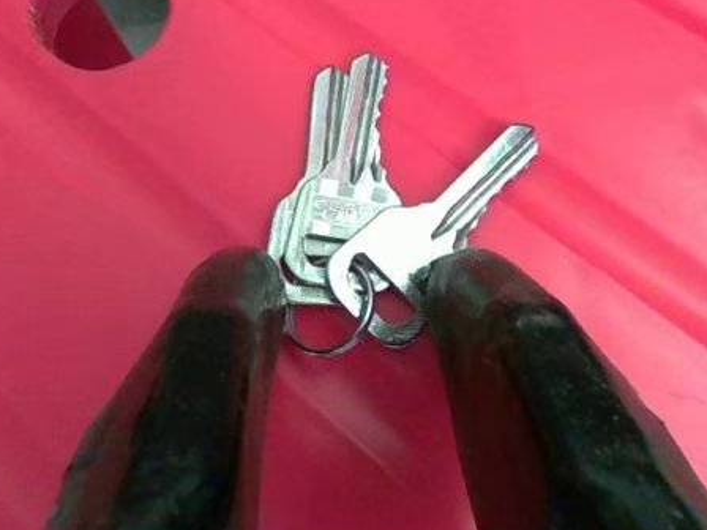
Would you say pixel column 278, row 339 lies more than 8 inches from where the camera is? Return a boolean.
false
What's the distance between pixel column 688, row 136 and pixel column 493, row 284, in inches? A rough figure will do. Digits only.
2
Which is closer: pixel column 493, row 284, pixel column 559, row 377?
pixel column 559, row 377
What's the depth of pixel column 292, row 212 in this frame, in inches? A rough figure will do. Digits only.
5
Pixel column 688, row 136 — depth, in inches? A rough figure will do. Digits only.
5
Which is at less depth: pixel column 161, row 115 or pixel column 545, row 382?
pixel column 545, row 382
